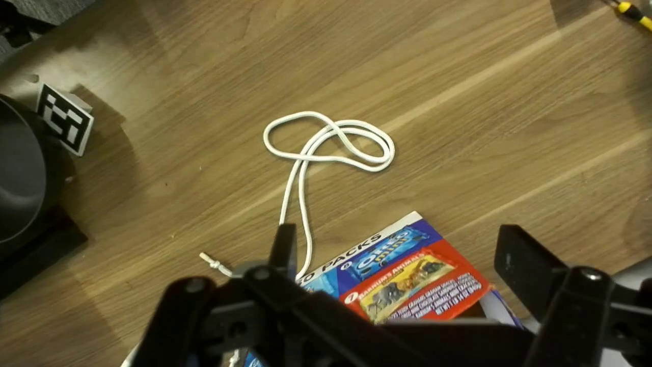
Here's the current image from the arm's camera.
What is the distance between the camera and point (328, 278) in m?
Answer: 0.432 metres
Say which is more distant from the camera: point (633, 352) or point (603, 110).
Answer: Point (603, 110)
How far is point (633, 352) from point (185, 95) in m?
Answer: 0.449 metres
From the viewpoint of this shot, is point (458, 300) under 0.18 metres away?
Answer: No
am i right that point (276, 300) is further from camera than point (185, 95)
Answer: No
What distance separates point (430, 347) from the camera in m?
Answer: 0.086 metres
